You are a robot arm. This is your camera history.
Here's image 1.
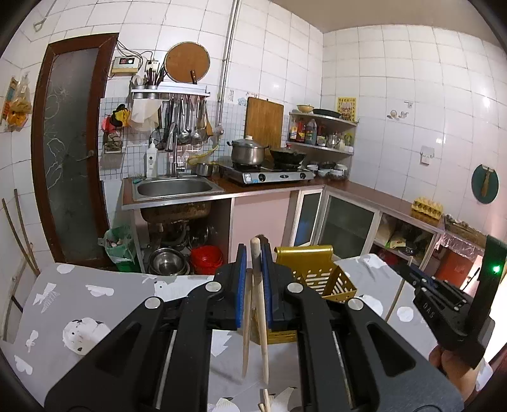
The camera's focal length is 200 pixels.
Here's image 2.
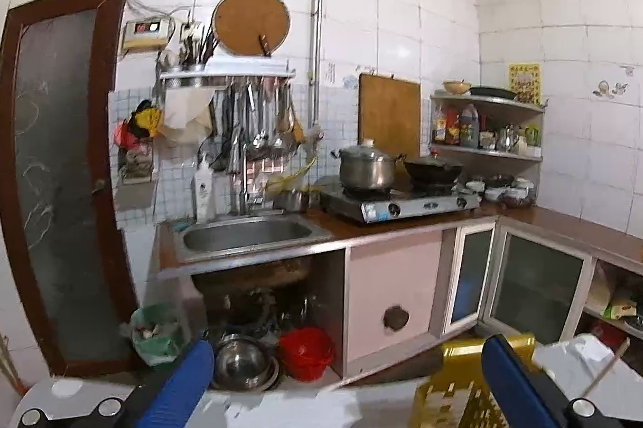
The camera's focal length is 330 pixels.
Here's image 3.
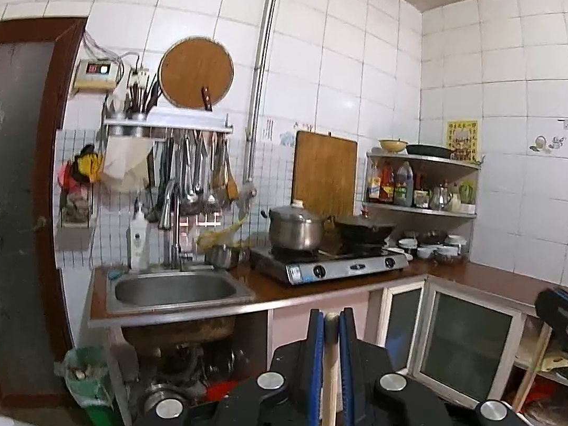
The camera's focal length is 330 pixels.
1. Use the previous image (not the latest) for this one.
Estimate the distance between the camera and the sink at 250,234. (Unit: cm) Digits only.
114
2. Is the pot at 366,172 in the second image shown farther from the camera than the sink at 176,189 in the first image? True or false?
True.
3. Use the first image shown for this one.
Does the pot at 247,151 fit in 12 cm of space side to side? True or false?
False.
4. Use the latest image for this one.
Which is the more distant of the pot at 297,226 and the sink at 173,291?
pot
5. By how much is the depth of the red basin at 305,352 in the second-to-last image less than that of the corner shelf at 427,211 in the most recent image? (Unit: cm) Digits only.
59
